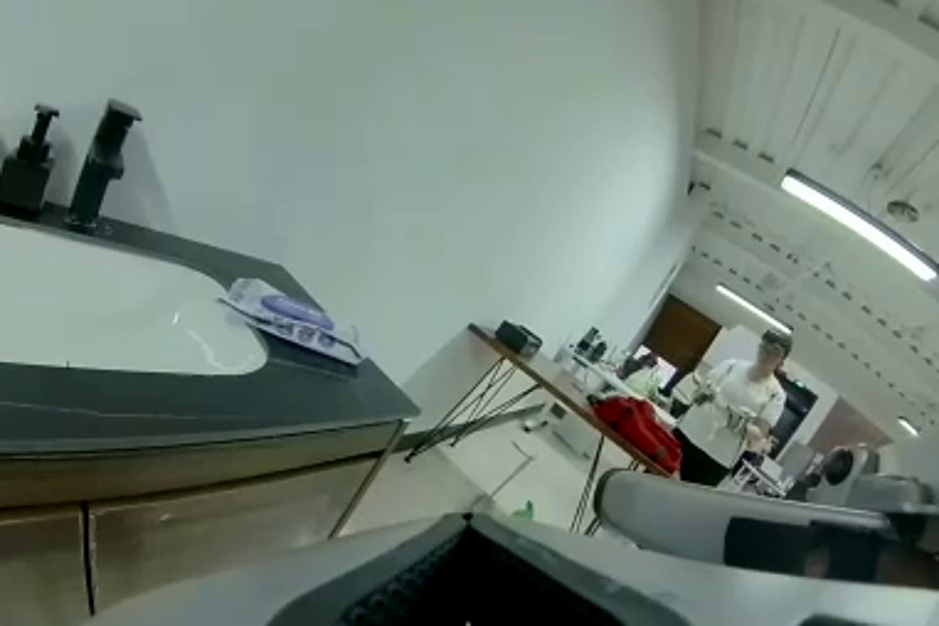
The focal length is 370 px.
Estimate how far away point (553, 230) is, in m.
1.68
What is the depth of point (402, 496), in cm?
146.9
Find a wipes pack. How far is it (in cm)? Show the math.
Location: (292, 321)
Edge pixels: (227, 289), (362, 356)
Span in the image = sqrt((362 - 227)**2 + (356 - 289)**2) = 151 px
Physical span ~ 21.7 cm
Depth = focal length * physical span / span in the image = 370 * 21.7 / 151 = 53.2 cm
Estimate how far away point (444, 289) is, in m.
1.29
